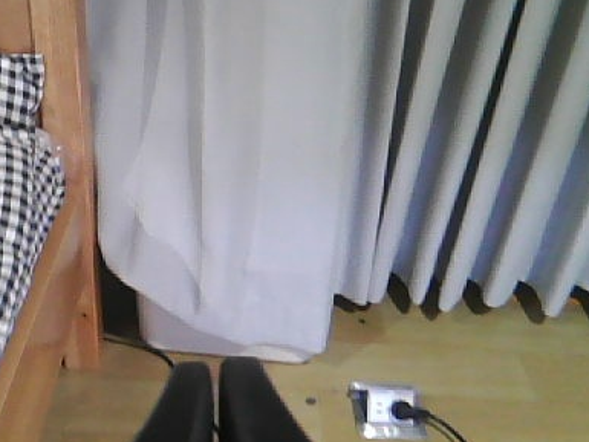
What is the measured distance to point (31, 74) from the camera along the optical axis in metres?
1.012

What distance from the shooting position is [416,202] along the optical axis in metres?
1.471

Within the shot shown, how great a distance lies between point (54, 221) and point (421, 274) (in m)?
0.777

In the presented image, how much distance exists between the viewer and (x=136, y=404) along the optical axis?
1.302m

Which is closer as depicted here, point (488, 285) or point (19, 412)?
point (19, 412)

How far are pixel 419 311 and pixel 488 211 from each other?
28.0 cm

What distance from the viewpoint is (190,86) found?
3.697 ft

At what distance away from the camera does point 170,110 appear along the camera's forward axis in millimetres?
1158

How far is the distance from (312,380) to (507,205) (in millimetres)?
489

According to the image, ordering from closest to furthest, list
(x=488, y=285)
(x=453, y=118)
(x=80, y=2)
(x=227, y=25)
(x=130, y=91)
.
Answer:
(x=80, y=2)
(x=227, y=25)
(x=130, y=91)
(x=453, y=118)
(x=488, y=285)

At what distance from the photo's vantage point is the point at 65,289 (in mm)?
1034

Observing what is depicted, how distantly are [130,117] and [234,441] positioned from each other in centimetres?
111.4

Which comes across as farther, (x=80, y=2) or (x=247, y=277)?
(x=247, y=277)

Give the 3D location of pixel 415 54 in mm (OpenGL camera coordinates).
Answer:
(197, 276, -1283)

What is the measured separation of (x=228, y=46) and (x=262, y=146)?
0.176 m

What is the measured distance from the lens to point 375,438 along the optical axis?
1.312 m

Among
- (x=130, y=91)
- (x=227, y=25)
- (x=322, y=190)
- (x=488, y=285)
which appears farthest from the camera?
(x=488, y=285)

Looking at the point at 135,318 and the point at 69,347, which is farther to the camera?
the point at 135,318

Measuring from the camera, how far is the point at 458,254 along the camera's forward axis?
58.15 inches

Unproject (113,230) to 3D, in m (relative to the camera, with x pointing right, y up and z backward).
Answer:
(-0.292, -0.015, -1.205)

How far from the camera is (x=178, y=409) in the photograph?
0.321 feet

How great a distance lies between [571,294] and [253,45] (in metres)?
0.962

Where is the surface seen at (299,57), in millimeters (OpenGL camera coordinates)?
(6, 245, -1140)
